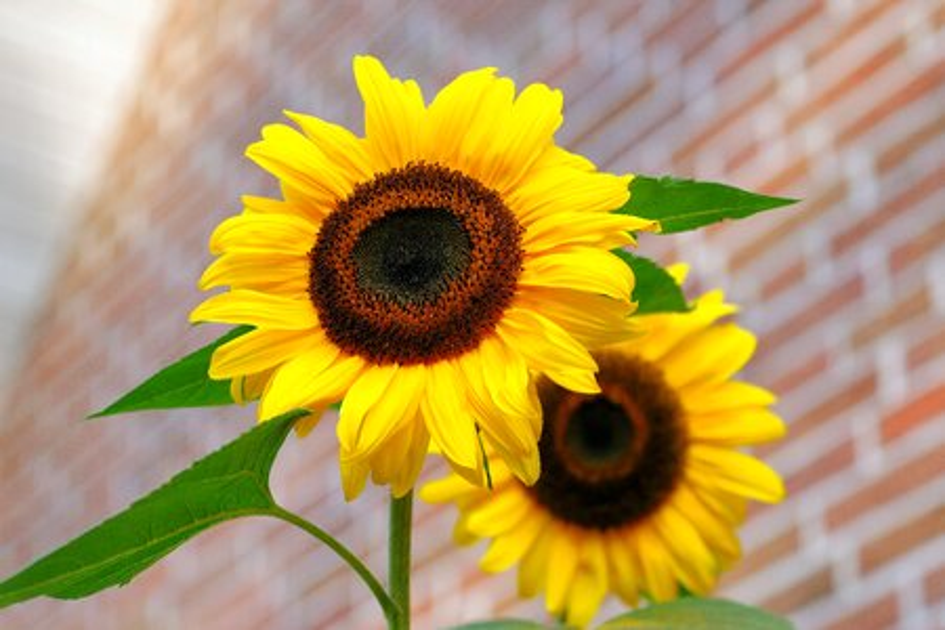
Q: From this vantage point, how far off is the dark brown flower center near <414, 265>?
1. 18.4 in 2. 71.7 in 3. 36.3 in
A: 3
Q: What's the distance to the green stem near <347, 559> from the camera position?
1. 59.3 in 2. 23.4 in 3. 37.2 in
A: 3
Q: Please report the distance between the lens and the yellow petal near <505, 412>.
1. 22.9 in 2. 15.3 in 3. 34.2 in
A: 3
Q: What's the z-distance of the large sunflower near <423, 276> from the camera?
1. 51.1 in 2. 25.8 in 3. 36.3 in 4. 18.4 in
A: 3
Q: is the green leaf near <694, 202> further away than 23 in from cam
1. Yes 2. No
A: 1
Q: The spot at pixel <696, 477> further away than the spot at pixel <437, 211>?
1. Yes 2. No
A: 1
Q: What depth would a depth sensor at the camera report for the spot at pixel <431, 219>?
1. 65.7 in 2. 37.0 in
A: 2
